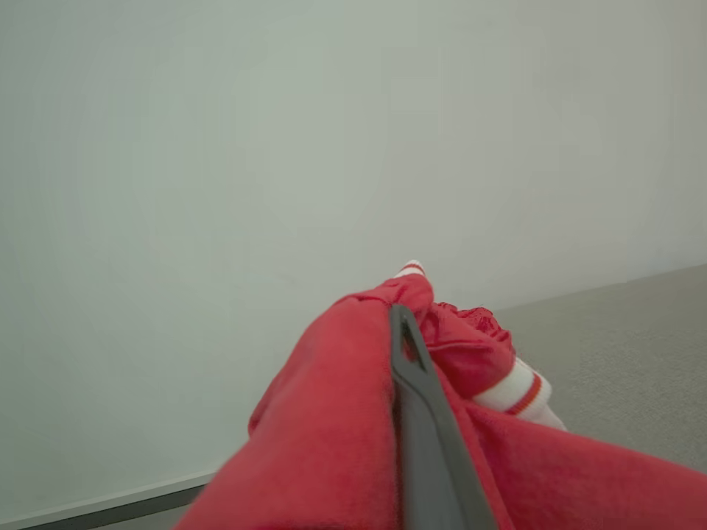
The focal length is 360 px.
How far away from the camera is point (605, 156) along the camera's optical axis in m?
0.73

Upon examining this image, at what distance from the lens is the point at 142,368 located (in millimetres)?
676

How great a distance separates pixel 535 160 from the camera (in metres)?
0.71

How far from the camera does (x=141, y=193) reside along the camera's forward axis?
2.042ft

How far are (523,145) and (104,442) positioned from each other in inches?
39.34

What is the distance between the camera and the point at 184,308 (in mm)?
668

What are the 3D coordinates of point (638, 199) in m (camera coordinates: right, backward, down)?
(0.652, -0.770, -0.153)

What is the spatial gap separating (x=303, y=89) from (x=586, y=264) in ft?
2.30

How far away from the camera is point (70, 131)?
0.59 m

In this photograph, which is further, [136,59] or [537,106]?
[537,106]

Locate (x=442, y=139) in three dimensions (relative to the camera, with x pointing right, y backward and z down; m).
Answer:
(0.163, -0.680, -0.235)

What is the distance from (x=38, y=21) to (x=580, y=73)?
910mm

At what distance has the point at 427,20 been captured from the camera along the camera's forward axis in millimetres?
634

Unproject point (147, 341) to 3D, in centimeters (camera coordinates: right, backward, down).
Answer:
(-37.4, -66.9, 14.1)

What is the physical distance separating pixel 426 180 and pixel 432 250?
13.7 centimetres

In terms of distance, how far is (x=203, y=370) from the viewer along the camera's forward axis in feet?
2.29

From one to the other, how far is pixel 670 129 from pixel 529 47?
0.40 meters

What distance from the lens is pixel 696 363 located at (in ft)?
1.13

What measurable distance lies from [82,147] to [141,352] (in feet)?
1.15
